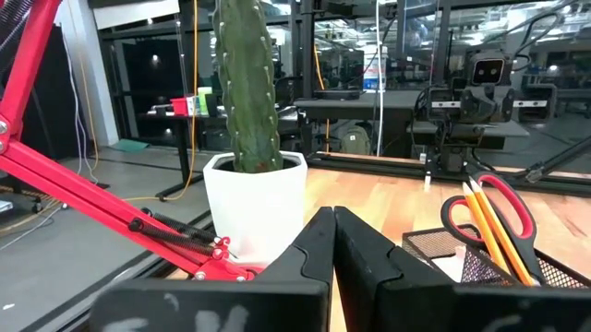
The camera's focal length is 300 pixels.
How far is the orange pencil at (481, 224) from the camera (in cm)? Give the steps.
Actual span: about 7.7 cm
Endpoints: (463, 183), (502, 268)
Span in the image = sqrt((502 - 463)^2 + (268 - 183)^2) = 94 px
Distance from the camera = focal length * actual span / span in the image = 300 * 7.7 / 94 = 24.6 cm
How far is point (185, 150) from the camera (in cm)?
284.7
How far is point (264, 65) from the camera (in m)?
0.351
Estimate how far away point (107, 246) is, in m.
2.127
